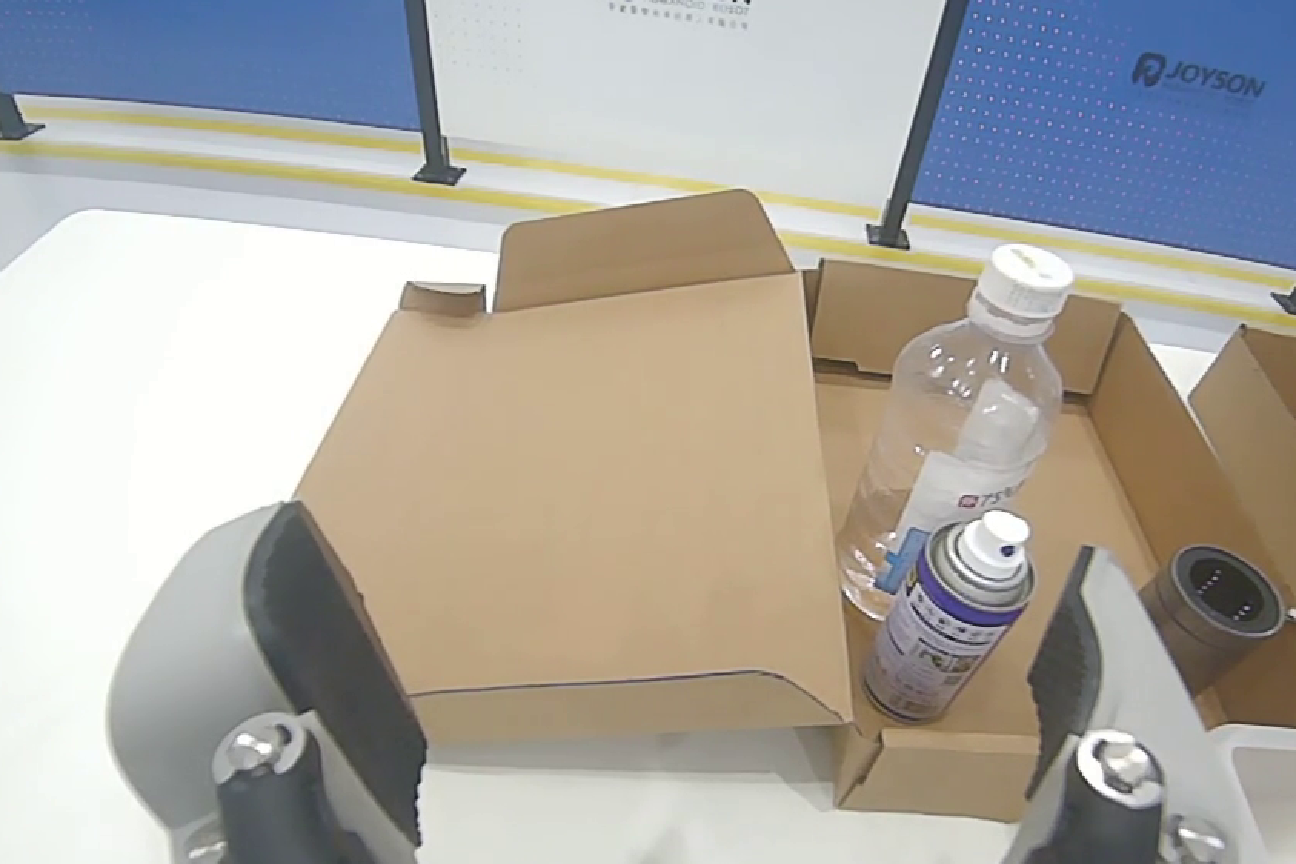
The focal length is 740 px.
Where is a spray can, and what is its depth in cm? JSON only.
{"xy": [970, 583], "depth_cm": 26.5}
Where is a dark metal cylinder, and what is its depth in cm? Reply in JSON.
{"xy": [1210, 606], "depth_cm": 32.3}
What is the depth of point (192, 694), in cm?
7.9
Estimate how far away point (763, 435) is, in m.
0.363
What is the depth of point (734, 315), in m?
0.438
